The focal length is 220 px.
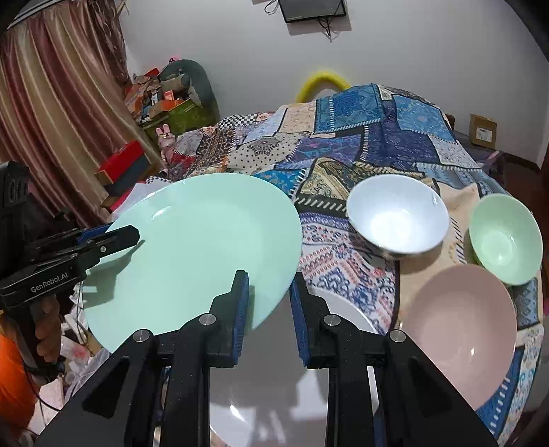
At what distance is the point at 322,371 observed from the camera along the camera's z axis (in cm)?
18.2

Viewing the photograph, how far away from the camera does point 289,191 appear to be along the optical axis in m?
0.377

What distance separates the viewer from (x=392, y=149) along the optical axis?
435 millimetres

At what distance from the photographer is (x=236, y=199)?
0.567 feet

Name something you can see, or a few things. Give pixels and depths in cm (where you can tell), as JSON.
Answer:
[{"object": "white plate", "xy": [269, 374], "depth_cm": 18.9}, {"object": "green bowl", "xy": [506, 239]}, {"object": "white bowl", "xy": [397, 216], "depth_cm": 28.6}, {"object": "pink plate", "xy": [459, 327]}]

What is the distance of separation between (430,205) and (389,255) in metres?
0.109

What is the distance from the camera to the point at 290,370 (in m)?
0.187

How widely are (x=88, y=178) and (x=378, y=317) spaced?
1.794 m

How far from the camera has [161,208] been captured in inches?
7.51

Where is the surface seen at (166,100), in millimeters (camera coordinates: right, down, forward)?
(-818, -953, 1332)

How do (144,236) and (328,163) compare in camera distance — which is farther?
(328,163)

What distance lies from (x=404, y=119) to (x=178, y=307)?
720mm

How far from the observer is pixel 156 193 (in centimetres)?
19.6

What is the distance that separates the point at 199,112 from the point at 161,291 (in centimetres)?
173.4

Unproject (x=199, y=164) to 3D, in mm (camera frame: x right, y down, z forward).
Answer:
(-339, -267, 927)

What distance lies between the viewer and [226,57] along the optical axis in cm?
126.5

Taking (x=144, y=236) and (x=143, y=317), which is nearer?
(x=143, y=317)
